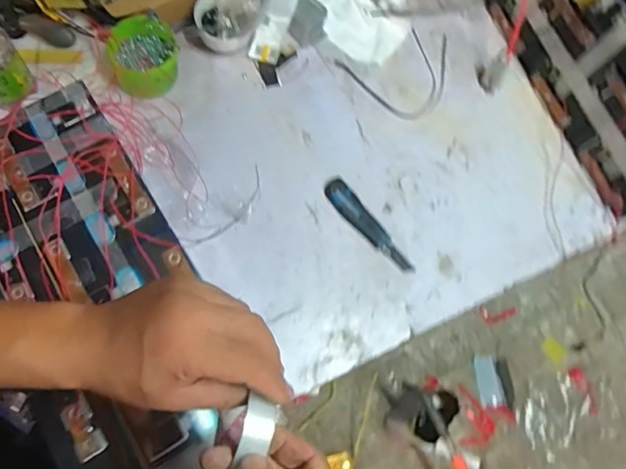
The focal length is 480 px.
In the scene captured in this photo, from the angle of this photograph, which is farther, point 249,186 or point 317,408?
point 317,408

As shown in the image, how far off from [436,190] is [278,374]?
617 millimetres

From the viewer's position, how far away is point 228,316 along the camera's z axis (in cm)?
31.3

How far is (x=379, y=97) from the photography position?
0.926 meters

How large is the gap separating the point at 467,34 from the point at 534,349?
0.975 m

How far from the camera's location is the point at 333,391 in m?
1.429

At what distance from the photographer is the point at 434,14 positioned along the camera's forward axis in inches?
39.07

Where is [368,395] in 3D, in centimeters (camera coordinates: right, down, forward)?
(14.4, 45.6, 141.6)

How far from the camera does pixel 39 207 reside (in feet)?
1.746

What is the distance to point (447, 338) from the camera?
155.8 cm

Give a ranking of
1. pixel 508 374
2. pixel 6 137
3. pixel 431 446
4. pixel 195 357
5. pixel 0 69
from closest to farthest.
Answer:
pixel 195 357 < pixel 6 137 < pixel 0 69 < pixel 431 446 < pixel 508 374

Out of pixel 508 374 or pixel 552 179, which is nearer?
pixel 552 179

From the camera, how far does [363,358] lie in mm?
756

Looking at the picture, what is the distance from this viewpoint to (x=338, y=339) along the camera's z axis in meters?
0.759

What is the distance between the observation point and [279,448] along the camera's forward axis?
0.320m

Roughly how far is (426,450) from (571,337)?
596mm

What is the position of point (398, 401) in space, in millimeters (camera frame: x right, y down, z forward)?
(225, 469, 1423)

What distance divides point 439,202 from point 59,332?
686 millimetres

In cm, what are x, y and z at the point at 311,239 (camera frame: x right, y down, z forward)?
(-0.9, 0.8, 80.7)

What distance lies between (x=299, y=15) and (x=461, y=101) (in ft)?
1.097

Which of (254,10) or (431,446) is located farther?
(431,446)

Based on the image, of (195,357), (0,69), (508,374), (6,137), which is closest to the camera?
(195,357)

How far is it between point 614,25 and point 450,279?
0.448 meters
